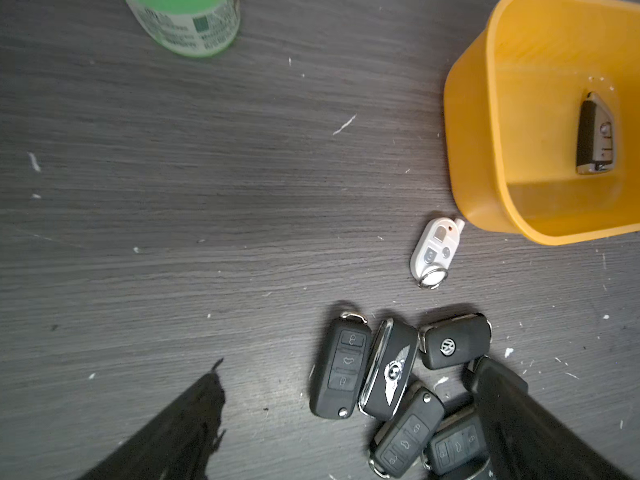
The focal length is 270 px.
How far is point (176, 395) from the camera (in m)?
0.17
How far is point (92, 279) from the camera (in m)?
0.16
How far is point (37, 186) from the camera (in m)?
0.15
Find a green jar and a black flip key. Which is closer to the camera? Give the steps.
Green jar: pixel (192, 26), depth: about 15.1 cm
Black flip key: pixel (339, 373), depth: about 18.8 cm
Comparison: 15.1 < 18.8
Answer: green jar
